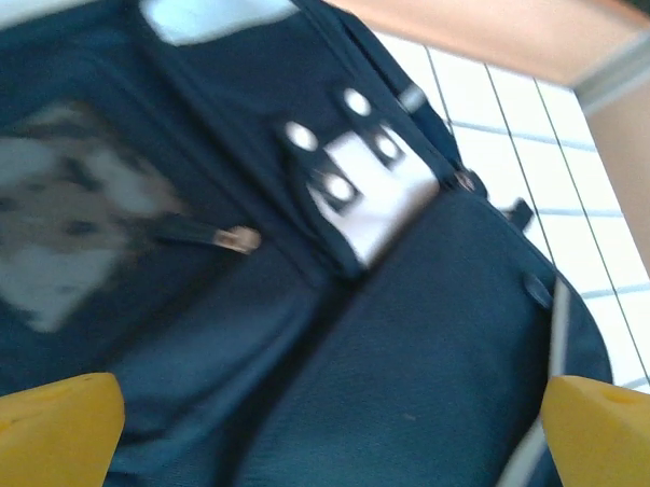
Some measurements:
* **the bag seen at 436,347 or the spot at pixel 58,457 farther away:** bag seen at 436,347
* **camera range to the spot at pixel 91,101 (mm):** 196
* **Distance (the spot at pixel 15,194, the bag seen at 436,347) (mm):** 208
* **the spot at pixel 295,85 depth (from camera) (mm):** 244
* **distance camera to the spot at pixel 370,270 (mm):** 224
